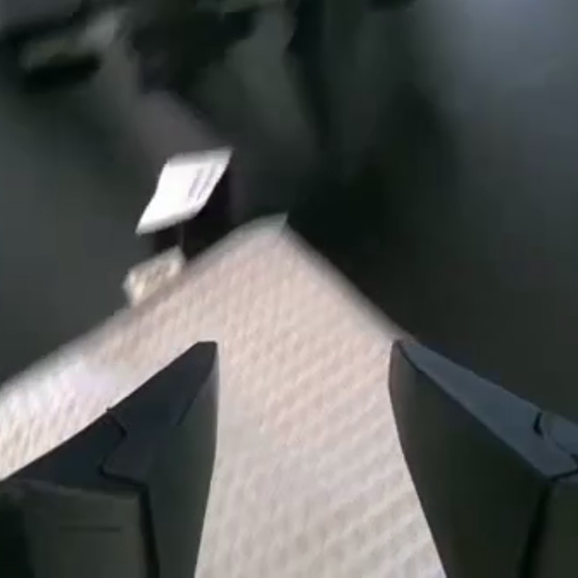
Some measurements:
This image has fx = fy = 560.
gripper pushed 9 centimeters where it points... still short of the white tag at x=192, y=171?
Yep.

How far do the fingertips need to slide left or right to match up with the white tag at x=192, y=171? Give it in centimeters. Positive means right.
-4.3

